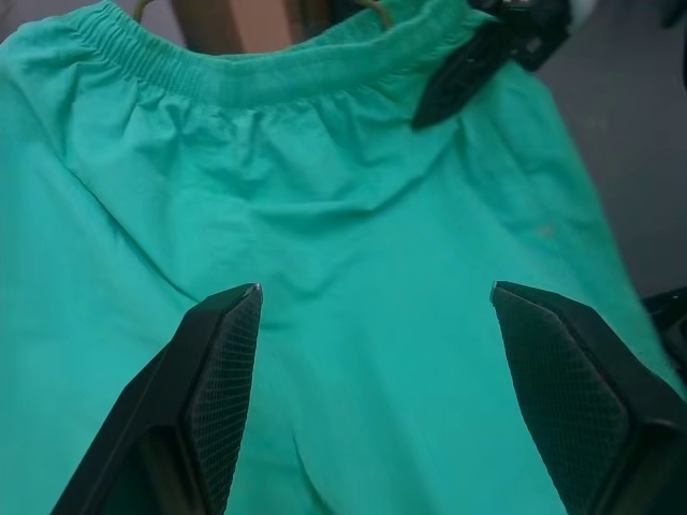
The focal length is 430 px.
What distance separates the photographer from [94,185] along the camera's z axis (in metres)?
0.21

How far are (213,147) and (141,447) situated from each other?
0.20 metres

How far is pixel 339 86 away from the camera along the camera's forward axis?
24.6 centimetres

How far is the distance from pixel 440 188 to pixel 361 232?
60mm

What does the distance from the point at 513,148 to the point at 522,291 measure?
0.20 metres

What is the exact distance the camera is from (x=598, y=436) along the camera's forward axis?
0.07m

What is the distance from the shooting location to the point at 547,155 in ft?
0.88

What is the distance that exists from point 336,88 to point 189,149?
91 mm

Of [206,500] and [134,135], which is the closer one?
[206,500]

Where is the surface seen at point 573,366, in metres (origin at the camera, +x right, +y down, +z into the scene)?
(0.039, 0.018, 0.071)

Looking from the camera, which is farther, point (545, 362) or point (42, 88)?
point (42, 88)

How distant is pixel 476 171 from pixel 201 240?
0.17 m

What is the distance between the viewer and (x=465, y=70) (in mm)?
245

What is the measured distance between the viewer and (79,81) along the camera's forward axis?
0.729 feet

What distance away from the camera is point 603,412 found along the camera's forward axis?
2.54 inches

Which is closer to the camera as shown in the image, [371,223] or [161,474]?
[161,474]

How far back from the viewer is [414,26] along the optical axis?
0.774ft

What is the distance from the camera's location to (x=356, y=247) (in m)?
0.24

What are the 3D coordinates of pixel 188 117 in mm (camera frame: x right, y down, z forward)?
(-85, -78, 231)

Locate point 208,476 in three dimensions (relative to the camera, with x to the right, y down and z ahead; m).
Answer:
(-0.022, 0.035, 0.068)

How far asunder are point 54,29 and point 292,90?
127 mm
